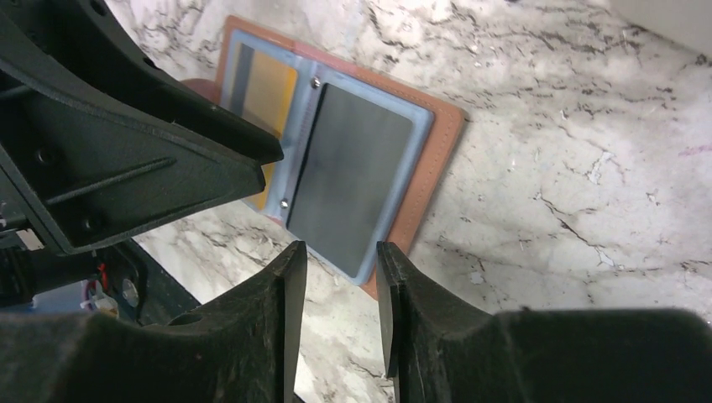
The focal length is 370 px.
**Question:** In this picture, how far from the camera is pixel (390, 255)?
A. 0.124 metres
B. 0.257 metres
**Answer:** A

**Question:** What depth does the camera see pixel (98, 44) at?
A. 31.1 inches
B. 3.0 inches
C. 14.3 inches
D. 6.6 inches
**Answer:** D

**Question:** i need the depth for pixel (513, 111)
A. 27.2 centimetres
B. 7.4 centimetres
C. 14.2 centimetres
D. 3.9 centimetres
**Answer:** C

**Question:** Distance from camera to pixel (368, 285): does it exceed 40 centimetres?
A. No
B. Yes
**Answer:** A

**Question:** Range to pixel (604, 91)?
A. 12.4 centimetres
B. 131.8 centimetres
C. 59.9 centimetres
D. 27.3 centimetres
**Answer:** A

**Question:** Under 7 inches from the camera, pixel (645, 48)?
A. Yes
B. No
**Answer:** A

